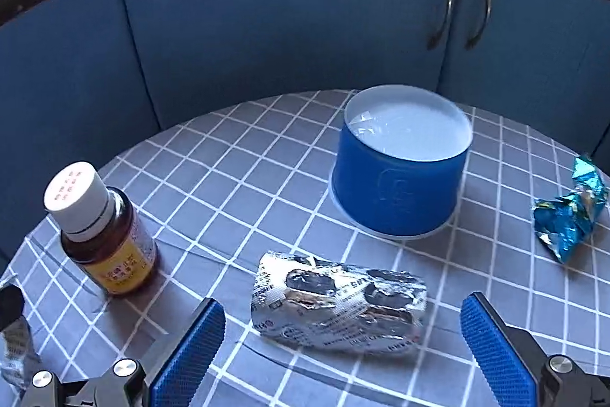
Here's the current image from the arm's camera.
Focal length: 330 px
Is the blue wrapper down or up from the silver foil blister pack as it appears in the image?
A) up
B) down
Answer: A) up
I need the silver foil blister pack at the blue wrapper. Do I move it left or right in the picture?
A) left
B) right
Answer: B) right
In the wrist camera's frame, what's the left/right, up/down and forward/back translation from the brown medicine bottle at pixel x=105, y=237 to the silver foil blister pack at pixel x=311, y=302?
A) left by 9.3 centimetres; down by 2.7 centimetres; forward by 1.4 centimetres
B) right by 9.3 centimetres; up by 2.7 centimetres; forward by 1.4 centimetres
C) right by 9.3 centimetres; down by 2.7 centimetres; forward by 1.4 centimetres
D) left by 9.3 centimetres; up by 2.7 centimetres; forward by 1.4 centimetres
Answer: C) right by 9.3 centimetres; down by 2.7 centimetres; forward by 1.4 centimetres
